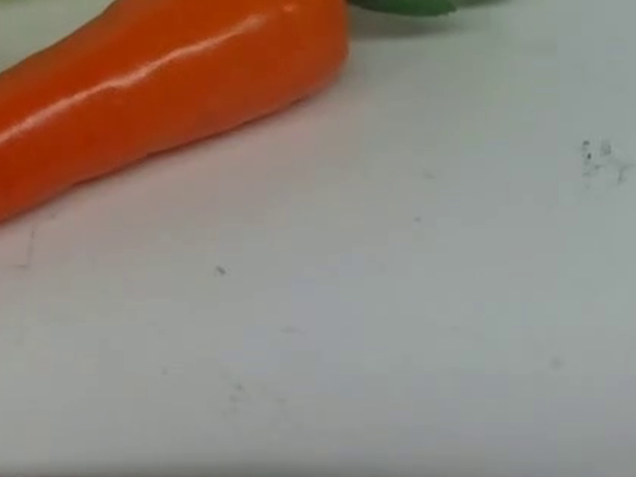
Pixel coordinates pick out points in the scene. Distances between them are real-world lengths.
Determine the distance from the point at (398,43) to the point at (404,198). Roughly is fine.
6 centimeters
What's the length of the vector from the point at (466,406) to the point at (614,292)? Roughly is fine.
4 centimeters
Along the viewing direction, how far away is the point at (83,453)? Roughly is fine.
27 centimeters
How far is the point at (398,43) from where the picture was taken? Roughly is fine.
35 centimeters
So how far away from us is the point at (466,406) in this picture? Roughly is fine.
27 centimeters
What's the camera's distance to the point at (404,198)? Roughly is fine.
31 centimeters
